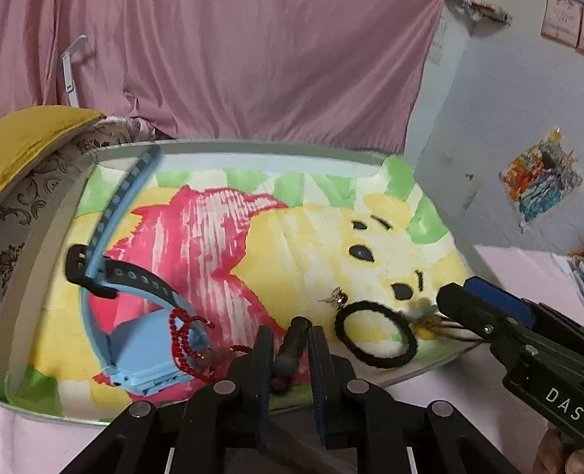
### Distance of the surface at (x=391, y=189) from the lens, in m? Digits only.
0.317

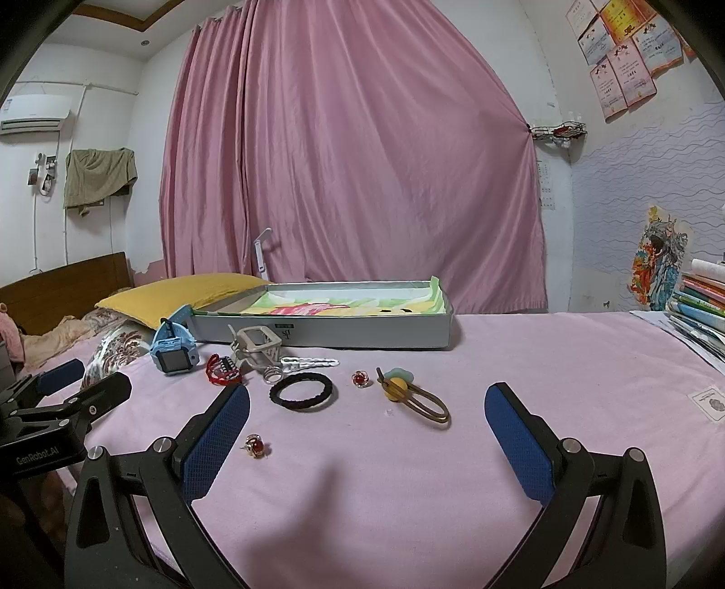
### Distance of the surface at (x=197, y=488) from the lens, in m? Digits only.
0.061

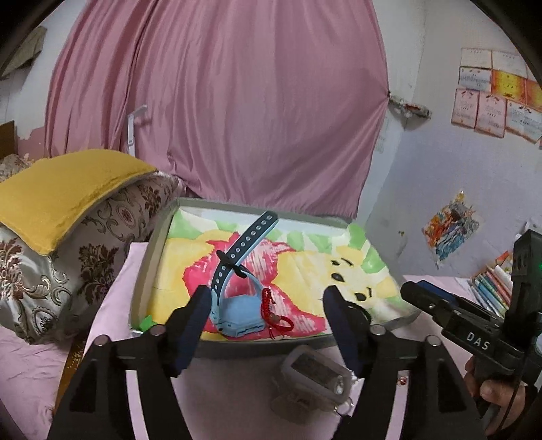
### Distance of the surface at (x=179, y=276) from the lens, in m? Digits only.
0.217

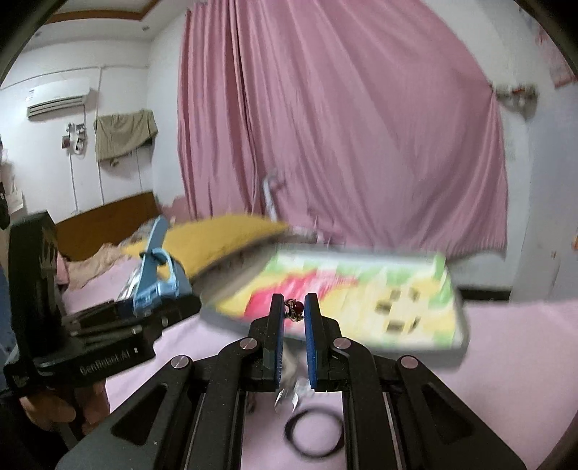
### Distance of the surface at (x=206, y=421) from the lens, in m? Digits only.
0.040

